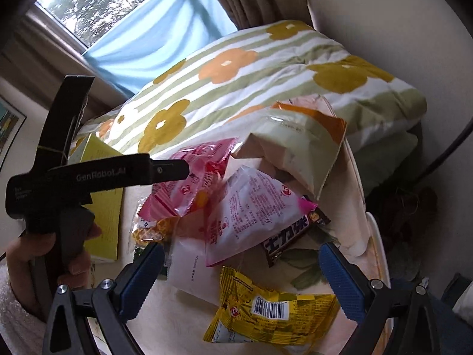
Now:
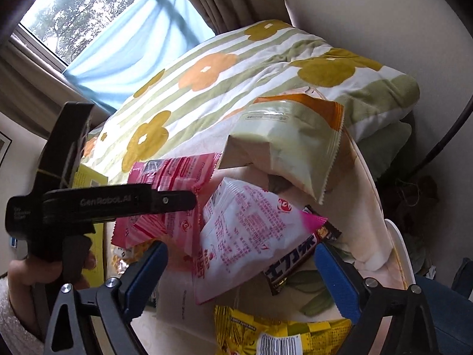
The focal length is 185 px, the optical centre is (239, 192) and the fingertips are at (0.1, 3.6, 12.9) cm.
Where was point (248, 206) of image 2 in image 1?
[258, 188]
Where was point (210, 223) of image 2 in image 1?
[225, 200]
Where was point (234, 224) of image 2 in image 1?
[246, 201]
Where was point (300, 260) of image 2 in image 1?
[294, 238]
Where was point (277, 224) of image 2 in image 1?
[278, 204]
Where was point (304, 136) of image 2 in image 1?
[312, 146]
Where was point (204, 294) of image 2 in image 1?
[214, 258]
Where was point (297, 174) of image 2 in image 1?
[304, 175]
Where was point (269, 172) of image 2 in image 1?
[279, 168]
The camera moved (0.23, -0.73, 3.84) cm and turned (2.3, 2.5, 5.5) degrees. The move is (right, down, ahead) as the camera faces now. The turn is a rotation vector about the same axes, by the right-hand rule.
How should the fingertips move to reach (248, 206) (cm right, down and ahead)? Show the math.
Same point in image 1: (258, 188)
Lens distortion: small
Corrected for the turn = (258, 188) rotated by (-2.3, -2.5, -5.5) degrees = (250, 194)
Parallax in y = 194 − 206 = -12 px
Pixels from centre = 194 − 192 = 2 px
Depth = (focal length × move down − pixels from centre × move ahead) ÷ parallax = (185 × (-0.73) − 2 × 3.84) ÷ (-12) = (-135.05 − 7.68) ÷ (-12) = -142.73 ÷ (-12) = 11.9 cm
Right of the camera = (x − centre x) × depth ÷ focal length = (248 − 239) × 11.9 ÷ 185 = 0.6 cm
Down from the camera = (y − centre y) × depth ÷ focal length = (206 − 192) × 11.9 ÷ 185 = 0.9 cm
From the fingertips = (right, down, depth) − fingertips = (0.6, 0.9, 11.9) − (0.1, 3.6, 12.9) = (0.5, -2.7, -1.0) cm
Between the fingers? no
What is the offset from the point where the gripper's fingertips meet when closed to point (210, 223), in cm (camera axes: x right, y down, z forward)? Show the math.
Same point in image 1: (225, 200)
Lens distortion: small
Corrected for the turn = (225, 200) rotated by (-2.3, -2.5, -5.5) degrees = (218, 209)
Parallax in y = 209 − 223 = -14 px
Pixels from centre = 209 − 192 = 17 px
Depth = (focal length × move down − pixels from centre × move ahead) ÷ parallax = (185 × (-0.73) − 17 × 3.84) ÷ (-14) = (-135.05 − 65.28) ÷ (-14) = -200.33 ÷ (-14) = 14.3 cm
Right of the camera = (x − centre x) × depth ÷ focal length = (210 − 239) × 14.3 ÷ 185 = -2.2 cm
Down from the camera = (y − centre y) × depth ÷ focal length = (223 − 192) × 14.3 ÷ 185 = 2.4 cm
From the fingertips = (right, down, depth) − fingertips = (-2.2, 2.4, 14.3) − (0.1, 3.6, 12.9) = (-2.3, -1.2, 1.4) cm
Between the fingers? no
